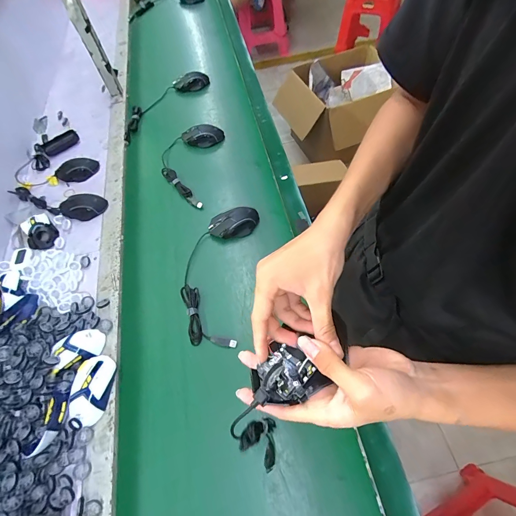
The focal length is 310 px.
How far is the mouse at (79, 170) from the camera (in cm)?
88.1
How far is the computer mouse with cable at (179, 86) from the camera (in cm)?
103.2
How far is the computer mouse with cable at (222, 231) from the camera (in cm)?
67.6
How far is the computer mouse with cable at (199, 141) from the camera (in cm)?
86.2
